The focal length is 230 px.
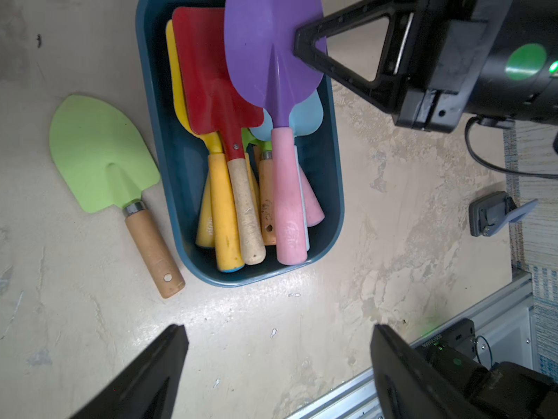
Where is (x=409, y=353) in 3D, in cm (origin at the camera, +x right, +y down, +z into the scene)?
(4.2, 4.3, 7.5)

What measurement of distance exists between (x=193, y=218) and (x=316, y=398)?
28.4cm

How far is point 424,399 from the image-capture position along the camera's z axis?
0.063 metres

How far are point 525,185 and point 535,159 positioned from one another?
5.1 cm

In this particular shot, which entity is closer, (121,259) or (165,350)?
(165,350)

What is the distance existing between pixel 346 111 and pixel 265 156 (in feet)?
0.499

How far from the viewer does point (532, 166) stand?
0.463 metres

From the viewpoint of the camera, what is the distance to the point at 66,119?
0.668 feet

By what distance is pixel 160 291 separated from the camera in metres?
0.215

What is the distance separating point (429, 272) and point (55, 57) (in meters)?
0.533

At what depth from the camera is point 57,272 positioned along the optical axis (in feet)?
0.701

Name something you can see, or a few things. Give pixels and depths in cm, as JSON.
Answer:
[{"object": "purple shovel", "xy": [268, 61], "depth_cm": 16.4}, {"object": "storage box", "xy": [333, 182], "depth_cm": 24.3}]

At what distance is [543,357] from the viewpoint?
523 millimetres

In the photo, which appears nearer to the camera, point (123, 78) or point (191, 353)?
point (123, 78)

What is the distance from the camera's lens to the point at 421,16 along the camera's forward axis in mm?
116

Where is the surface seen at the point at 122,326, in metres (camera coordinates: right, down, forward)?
(-0.155, 0.108, 0.236)

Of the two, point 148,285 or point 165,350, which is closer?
point 165,350

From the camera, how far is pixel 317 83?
177mm
